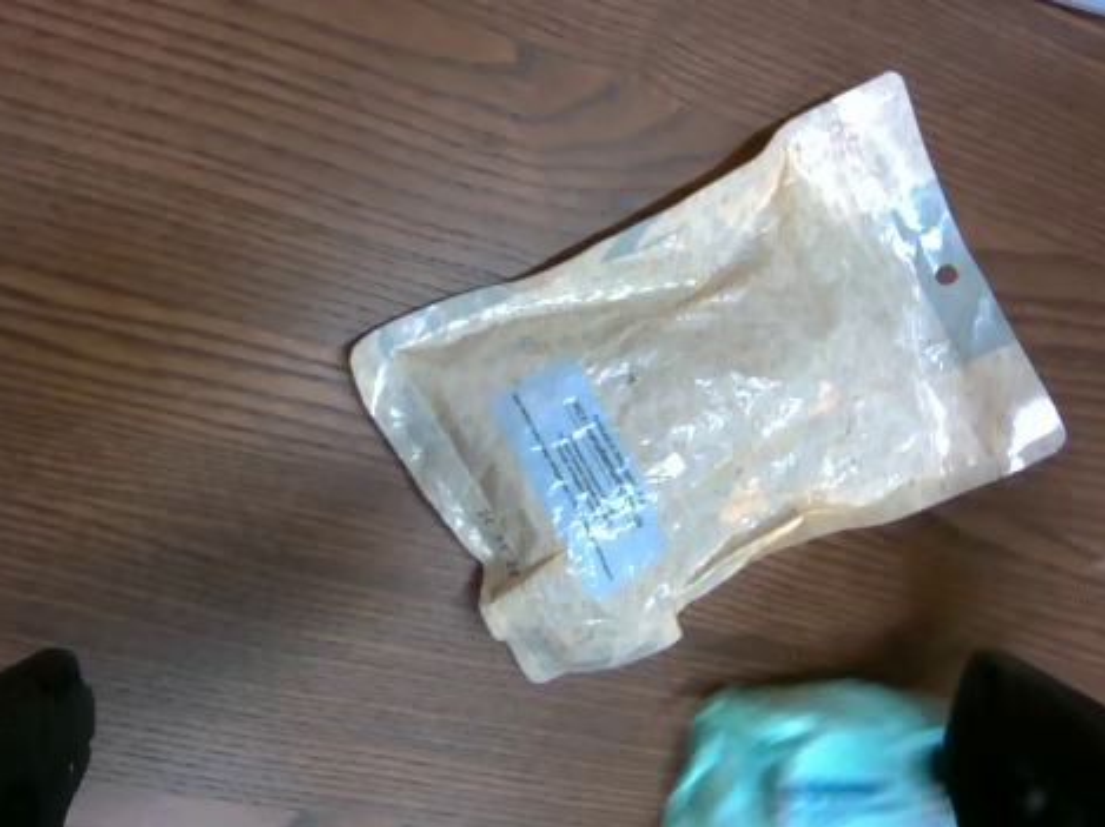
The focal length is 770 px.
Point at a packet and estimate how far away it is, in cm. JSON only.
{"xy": [682, 404], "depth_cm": 26.2}
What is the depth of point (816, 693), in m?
0.30
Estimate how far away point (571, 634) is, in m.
0.27
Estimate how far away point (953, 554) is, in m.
0.33
